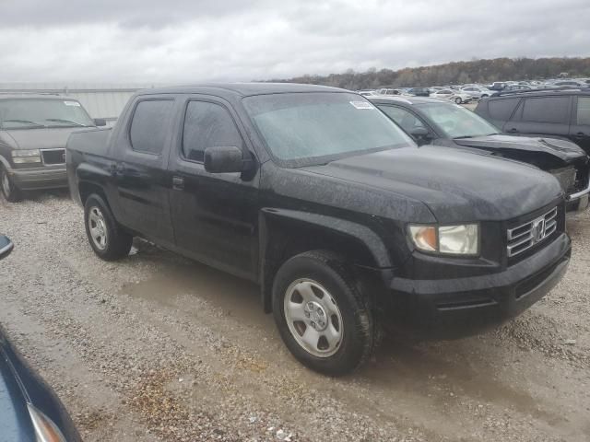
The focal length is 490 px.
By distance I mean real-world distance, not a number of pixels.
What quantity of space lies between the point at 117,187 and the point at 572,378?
13.4ft

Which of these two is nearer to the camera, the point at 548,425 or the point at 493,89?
the point at 548,425

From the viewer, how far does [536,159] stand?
5.70 meters

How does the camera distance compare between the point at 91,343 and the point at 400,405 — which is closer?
the point at 400,405

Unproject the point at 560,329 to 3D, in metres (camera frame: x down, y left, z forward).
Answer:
(0.82, -2.01, 3.73)

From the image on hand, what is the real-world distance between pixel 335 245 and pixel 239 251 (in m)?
0.96

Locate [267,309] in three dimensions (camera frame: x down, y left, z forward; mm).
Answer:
(628, 192, 3492)

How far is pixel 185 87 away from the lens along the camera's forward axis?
4250mm

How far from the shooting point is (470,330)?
2756 mm

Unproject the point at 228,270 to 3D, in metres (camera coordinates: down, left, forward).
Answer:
(0.39, 0.52, 3.87)

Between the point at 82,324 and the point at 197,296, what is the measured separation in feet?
3.26

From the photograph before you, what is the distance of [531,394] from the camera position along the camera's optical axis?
2.98 metres

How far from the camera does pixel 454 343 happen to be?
359 centimetres

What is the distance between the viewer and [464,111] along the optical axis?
284 inches

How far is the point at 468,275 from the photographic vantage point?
266 cm

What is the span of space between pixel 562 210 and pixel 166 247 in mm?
3214

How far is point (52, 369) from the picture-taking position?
3365 millimetres

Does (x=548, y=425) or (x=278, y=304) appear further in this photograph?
(x=278, y=304)

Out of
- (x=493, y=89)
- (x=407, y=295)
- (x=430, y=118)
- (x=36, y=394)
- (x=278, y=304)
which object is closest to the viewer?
(x=36, y=394)

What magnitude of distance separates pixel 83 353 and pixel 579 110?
24.1 feet

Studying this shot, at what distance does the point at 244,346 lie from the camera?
143 inches

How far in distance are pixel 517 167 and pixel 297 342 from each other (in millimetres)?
1927

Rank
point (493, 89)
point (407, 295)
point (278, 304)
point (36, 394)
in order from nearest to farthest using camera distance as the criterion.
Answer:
point (36, 394) < point (407, 295) < point (278, 304) < point (493, 89)
